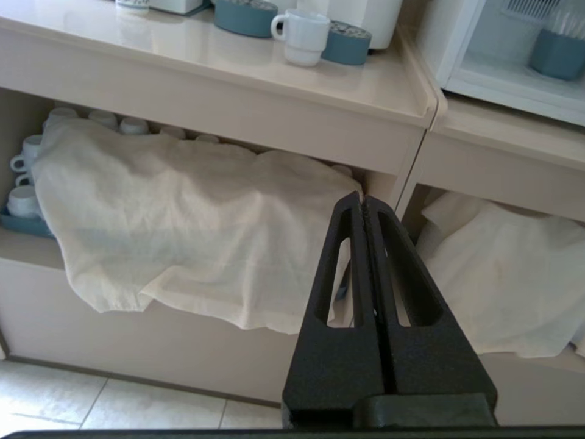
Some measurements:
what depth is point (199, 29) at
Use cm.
72.9

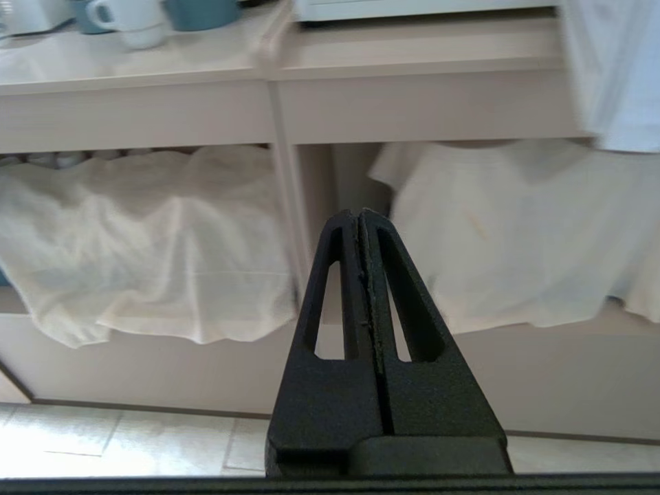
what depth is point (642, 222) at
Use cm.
72.1

